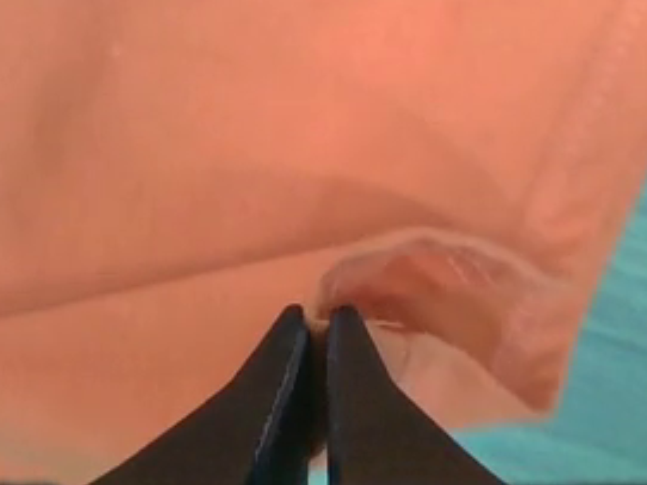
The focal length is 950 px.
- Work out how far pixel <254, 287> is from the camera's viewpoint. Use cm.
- 21.1 centimetres from the camera.
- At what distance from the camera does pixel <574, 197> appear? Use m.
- The camera is 0.213 metres from pixel <574, 197>.
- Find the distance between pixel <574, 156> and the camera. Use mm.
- Estimated at 210 millimetres.
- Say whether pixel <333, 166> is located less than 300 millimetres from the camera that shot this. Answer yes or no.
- Yes
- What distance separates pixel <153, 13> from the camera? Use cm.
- Depth: 19.3 centimetres.
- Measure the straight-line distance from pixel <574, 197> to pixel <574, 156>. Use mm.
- It's about 9 millimetres.
